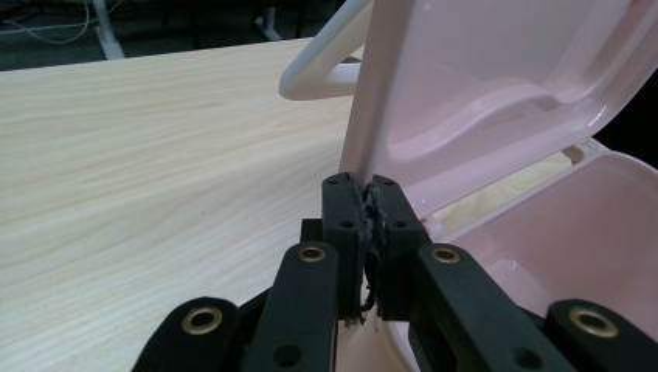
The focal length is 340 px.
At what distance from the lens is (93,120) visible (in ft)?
1.037

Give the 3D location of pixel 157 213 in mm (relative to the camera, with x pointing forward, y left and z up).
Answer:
(265, 135, -21)

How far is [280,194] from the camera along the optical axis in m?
0.301

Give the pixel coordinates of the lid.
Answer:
(483, 86)

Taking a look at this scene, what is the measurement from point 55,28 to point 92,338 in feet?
5.994

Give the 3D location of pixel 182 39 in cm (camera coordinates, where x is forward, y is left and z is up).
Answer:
(160.5, 70.2, 70.4)

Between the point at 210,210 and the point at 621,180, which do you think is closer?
the point at 621,180

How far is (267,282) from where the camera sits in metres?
0.244

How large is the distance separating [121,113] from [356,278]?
1.106 ft

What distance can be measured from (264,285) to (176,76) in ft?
0.907

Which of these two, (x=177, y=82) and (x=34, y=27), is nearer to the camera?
(x=177, y=82)

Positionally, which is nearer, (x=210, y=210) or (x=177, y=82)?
(x=210, y=210)

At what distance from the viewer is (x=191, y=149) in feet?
1.037

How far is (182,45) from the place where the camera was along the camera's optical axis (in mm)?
1566

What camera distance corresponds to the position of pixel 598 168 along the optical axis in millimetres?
217

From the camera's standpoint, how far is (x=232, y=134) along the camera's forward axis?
1.118ft

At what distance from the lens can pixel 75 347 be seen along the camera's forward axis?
7.68 inches

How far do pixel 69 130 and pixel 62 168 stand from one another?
0.047m
